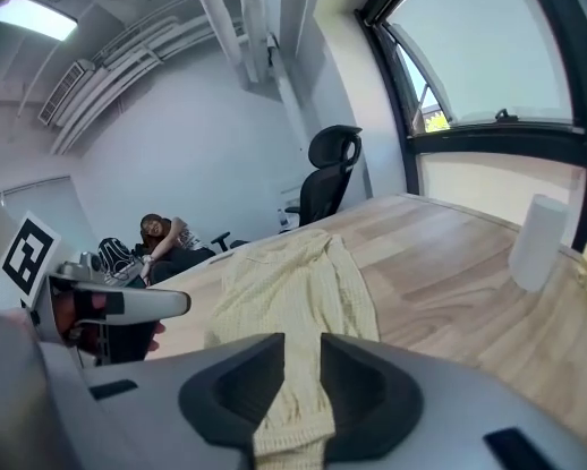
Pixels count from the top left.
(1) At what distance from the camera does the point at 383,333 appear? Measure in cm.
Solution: approx. 14.8 centimetres
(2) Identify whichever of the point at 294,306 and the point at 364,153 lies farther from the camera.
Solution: the point at 364,153
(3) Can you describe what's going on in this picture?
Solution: A gripper with dark fingertips is held over a wooden table where a cream-coloured knitted garment is laid out. Another gripper with a black-and-white square marker is at the left, with a hand around it. Behind the table there are a black office chair, a seated person and a plain pale wall with pipes overhead.
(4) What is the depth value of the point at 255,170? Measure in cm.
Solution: approx. 179.0 centimetres
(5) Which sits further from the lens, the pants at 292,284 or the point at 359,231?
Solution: the point at 359,231
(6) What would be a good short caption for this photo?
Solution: Grippers over a cream knit garment on a wooden table
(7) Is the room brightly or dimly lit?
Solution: Fairly brightly lit
